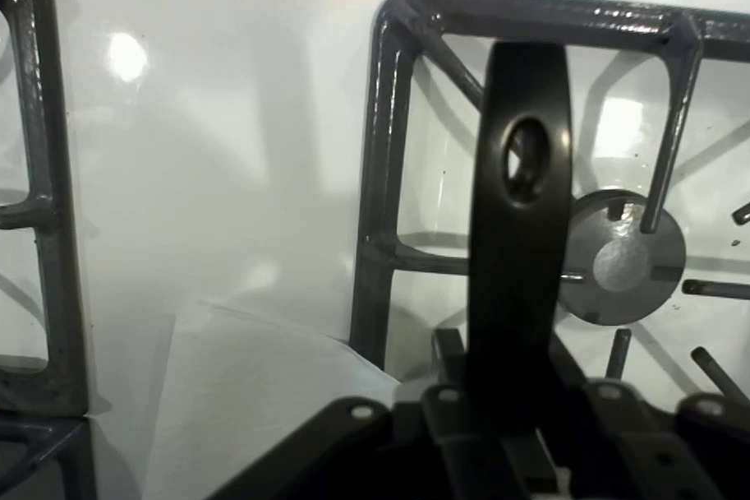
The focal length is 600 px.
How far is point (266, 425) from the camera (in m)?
0.336
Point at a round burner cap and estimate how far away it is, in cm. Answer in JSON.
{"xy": [628, 262], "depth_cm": 30.3}
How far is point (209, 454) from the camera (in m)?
0.338
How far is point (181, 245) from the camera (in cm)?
31.0
